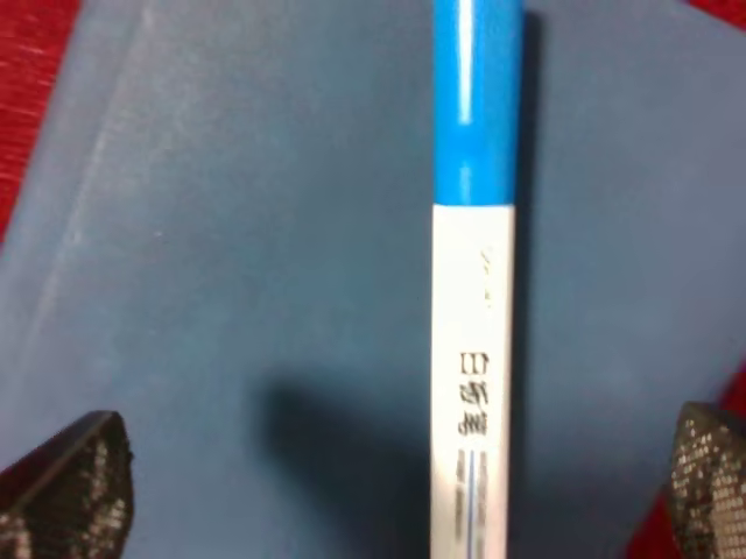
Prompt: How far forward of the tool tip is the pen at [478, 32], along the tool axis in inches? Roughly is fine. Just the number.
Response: 1

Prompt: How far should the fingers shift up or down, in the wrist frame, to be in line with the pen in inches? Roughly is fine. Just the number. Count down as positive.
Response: -3

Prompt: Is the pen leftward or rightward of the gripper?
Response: right

